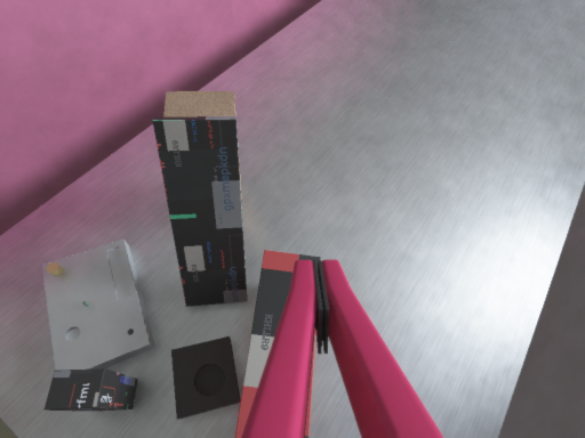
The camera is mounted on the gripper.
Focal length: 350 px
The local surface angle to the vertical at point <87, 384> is 90 deg.
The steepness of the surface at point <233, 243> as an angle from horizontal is 59 deg.
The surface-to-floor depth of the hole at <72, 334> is 0.007 meters.
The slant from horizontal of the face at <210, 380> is 0 deg.
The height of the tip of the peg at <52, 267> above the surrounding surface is 0.015 meters.
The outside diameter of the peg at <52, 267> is 0.014 meters.
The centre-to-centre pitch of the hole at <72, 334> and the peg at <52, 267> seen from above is 0.089 meters.
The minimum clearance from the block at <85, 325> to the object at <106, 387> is 0.010 meters.
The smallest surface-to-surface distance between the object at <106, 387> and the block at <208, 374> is 0.046 meters.
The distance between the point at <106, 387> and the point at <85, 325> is 0.120 meters.
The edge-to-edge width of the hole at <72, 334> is 0.017 meters.
